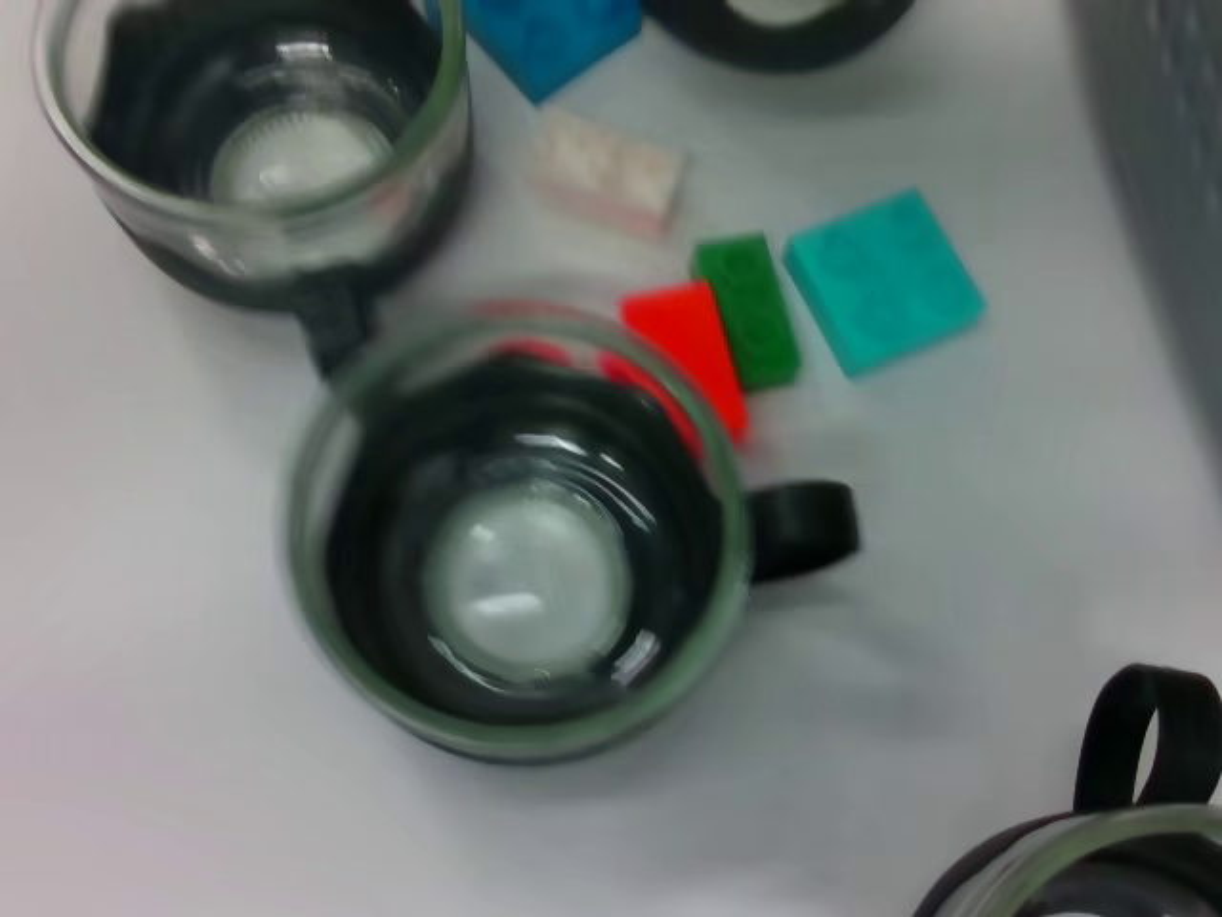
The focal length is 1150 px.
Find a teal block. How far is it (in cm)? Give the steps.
Location: (881, 276)
Endpoints: (813, 316), (952, 247)
Size in pixels = √((952 − 813)² + (316 − 247)²) = 155 px
Actual size ≈ 3.3 cm
Depth = focal length × actual size / size in pixels = 1150 × 3.3 / 155 = 24.5 cm
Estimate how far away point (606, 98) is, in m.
0.27
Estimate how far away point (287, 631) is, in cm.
22.6
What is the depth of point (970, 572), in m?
0.23
